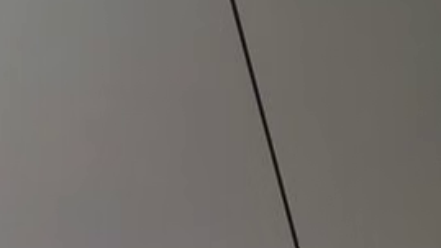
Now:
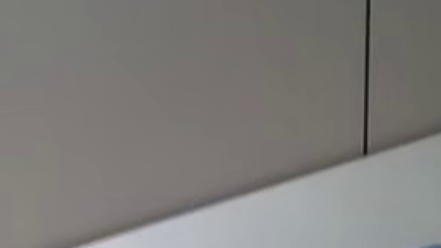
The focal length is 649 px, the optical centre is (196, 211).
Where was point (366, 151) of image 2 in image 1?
out of view
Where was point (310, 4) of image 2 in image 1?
[232, 227]
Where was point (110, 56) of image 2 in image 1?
out of view
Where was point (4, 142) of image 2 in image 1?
out of view
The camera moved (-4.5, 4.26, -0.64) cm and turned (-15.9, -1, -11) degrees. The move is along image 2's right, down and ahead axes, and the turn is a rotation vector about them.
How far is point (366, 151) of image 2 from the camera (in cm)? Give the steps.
In image 1: out of view, so can't triangulate
Depth by eye ≈ 64.3 cm
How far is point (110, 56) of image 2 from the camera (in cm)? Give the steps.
In image 1: out of view, so can't triangulate
Depth by eye ≈ 50.1 cm
